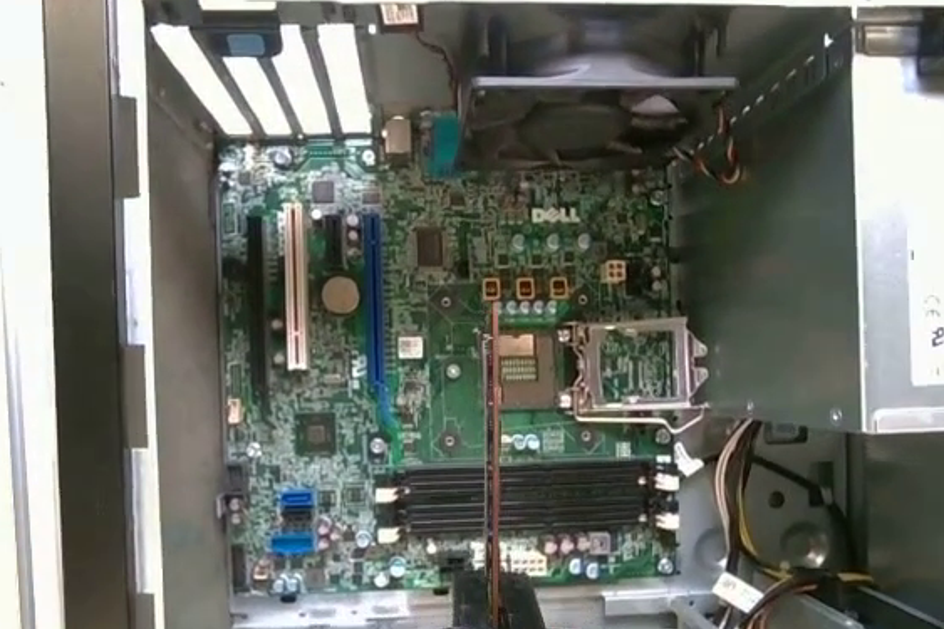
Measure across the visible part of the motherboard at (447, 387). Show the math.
True span: about 21.9 cm
Edge pixels: (446, 176), (448, 582)
Span in pixels = sqrt((448 - 446)^2 + (582 - 176)^2) = 406 px
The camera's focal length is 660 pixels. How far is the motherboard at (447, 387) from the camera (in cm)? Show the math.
Distance from the camera = focal length * true span / span in pixels = 660 * 21.9 / 406 = 35.6 cm
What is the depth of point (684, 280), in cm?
36.5
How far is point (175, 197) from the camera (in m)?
0.299
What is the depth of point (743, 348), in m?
0.303
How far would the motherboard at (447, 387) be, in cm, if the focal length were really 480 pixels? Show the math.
Distance from the camera = focal length * true span / span in pixels = 480 * 21.9 / 406 = 25.9 cm
